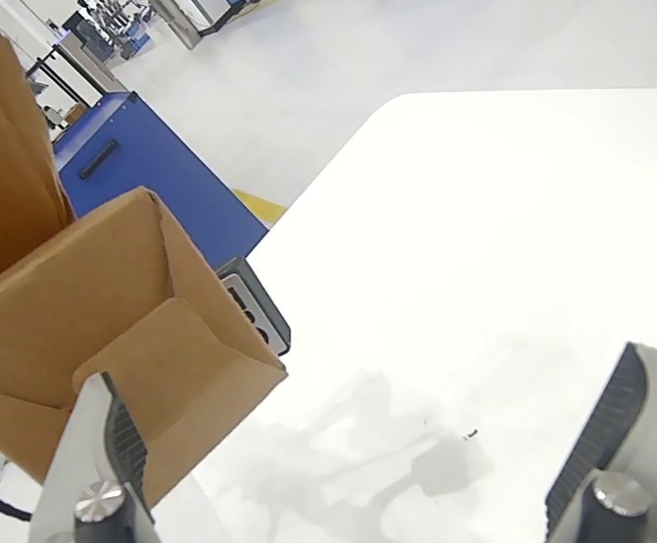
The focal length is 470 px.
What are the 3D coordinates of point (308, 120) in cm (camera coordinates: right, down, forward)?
(-8.8, -89.7, 300.0)

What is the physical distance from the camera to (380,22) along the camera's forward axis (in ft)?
11.11

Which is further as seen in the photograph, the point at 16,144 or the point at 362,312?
the point at 362,312

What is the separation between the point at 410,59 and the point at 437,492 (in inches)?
108.12

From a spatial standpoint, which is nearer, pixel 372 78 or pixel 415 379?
pixel 415 379

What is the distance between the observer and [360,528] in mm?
343

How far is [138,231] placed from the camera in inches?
5.85

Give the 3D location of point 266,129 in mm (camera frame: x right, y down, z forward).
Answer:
(-378, -928, 3309)

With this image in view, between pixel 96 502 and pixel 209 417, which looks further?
pixel 209 417

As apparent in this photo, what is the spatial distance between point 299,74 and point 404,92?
4.606 feet

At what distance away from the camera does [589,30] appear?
1.94 meters

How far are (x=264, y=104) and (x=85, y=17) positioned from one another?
13.272 feet

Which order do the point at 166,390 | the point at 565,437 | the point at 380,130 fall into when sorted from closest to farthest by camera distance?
1. the point at 166,390
2. the point at 565,437
3. the point at 380,130

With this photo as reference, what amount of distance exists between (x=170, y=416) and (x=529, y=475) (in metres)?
0.26

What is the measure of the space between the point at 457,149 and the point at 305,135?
2.36 meters

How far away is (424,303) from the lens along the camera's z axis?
1.527ft

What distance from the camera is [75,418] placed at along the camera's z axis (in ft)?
0.33

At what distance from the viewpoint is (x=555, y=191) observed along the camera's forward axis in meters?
0.47

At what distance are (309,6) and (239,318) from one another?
17.116 feet

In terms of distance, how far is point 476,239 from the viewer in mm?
485

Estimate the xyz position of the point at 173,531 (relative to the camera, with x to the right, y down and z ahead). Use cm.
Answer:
(-47.2, 80.4, 134.7)

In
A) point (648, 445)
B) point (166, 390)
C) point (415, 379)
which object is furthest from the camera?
point (415, 379)

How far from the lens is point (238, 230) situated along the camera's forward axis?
1629mm
